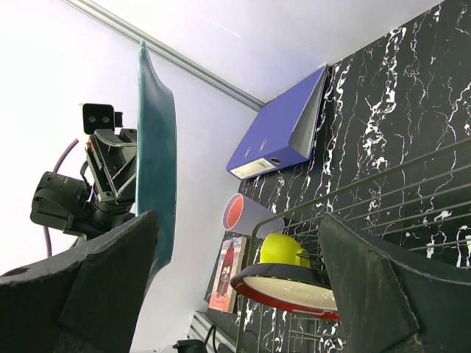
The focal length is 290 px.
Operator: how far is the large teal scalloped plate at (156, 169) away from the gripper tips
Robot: 0.058 metres
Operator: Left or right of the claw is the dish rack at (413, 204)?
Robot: right
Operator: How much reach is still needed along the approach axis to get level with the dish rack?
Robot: 0.165 metres
